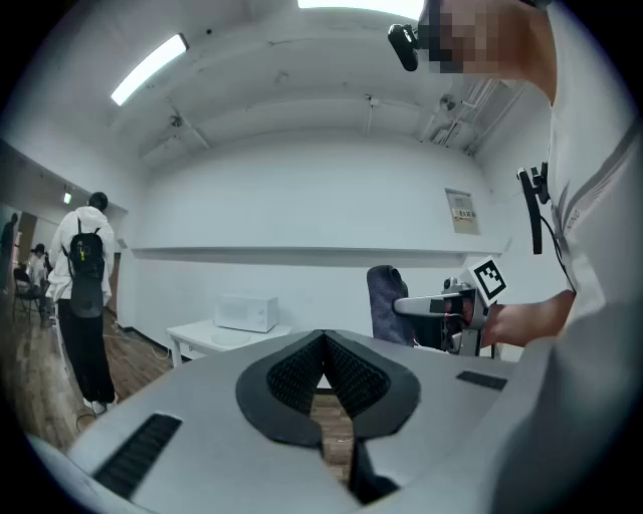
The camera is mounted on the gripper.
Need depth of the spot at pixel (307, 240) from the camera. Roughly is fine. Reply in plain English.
Around 1.4 meters.
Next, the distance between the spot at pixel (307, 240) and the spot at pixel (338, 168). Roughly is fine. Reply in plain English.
About 0.9 meters, straight-line.
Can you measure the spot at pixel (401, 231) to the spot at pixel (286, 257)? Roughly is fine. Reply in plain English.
Looks like 1.2 meters.
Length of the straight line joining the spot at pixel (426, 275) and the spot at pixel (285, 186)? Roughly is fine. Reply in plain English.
Approximately 1.8 meters.
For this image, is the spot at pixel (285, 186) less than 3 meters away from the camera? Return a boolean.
True
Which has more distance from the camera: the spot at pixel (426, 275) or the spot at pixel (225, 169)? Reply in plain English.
I'd go with the spot at pixel (225, 169).
